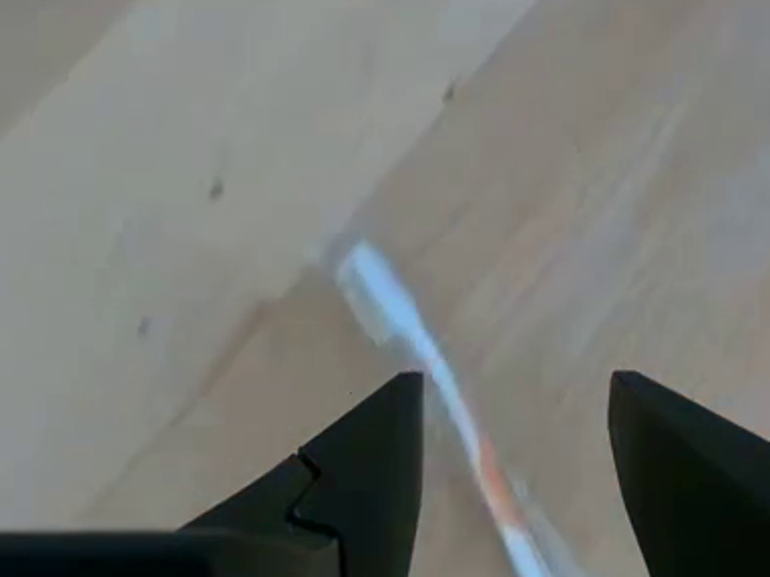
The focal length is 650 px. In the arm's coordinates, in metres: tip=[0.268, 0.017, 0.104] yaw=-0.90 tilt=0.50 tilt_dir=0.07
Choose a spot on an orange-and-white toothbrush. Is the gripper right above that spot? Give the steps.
Orange-and-white toothbrush: at (407, 338)
Where the gripper would land: (388, 358)
Error right in the image ≈ 0.005 m
Error up in the image ≈ 0.006 m
Image right, in the arm's axes = (cos(yaw), sin(yaw)) = (cos(-0.90), sin(-0.90)) = (0.622, -0.783)
Image up, in the arm's axes = (-sin(yaw), cos(yaw)) = (0.783, 0.622)
Move = error right * image right + error up * image up = 0.005 * (0.622, -0.783) + 0.006 * (0.783, 0.622) = (0.008, 0.000) m
Target = tip + move = (0.268, 0.017) + (0.008, 0.000) = (0.276, 0.017) m
Length of the move = sqrt(0.008^2 + 0.000^2) = 0.008 m
Lined up (within 0.02 m)? 0.008 < 0.02, so yes
